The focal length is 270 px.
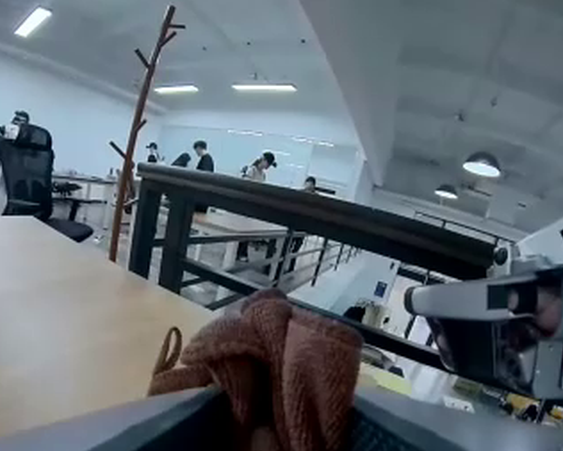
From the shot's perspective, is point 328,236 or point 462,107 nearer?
point 328,236

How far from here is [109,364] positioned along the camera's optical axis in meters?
0.255

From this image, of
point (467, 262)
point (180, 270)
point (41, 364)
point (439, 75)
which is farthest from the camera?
point (439, 75)

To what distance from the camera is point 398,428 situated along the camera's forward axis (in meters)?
0.060

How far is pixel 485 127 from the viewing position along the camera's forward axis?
11.370ft

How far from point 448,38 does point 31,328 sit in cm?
389.3

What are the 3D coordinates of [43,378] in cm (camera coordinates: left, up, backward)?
(24.9, -15.5, -19.5)

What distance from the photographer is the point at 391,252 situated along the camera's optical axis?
1.532ft

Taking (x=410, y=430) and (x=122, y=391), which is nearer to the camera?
(x=410, y=430)

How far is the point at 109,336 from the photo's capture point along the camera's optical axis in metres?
0.307

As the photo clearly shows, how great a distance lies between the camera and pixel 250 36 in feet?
11.078

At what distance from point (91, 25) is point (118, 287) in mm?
4863

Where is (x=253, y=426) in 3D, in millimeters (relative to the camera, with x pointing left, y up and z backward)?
(10, -78, -87)

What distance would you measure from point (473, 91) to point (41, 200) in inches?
188.83

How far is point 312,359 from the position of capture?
0.089 m

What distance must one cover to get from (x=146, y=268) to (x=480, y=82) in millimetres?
4137

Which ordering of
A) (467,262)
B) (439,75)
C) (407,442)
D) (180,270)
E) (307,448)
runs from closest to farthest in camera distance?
(407,442) → (307,448) → (467,262) → (180,270) → (439,75)

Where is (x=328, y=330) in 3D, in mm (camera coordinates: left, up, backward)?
(-18, -40, -96)

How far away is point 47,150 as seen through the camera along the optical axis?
62.90 inches

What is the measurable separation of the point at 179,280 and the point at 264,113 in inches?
181.65

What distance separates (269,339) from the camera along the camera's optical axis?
0.098 metres

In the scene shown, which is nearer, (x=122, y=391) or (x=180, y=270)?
(x=122, y=391)

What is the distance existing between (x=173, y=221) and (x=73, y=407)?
535 millimetres
